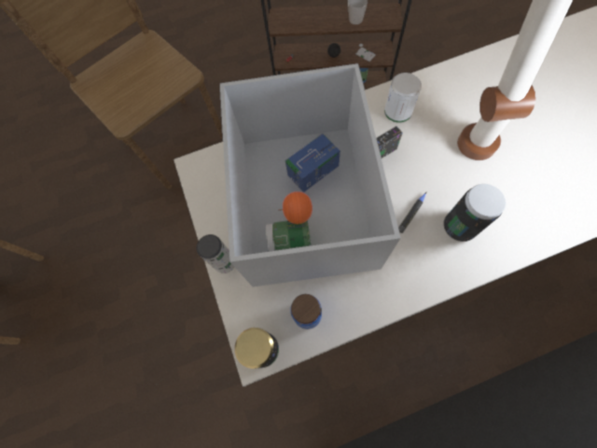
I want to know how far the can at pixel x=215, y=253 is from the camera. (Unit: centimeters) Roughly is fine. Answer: About 72 cm
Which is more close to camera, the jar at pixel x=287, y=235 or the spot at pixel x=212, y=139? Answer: The jar at pixel x=287, y=235
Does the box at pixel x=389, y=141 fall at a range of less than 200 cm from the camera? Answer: Yep
